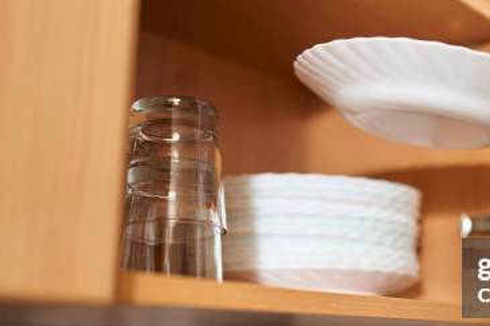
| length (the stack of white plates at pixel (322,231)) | 190 millimeters. |
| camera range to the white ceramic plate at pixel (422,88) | 1032 millimeters. |
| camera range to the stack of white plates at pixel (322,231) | 1122 millimeters. |
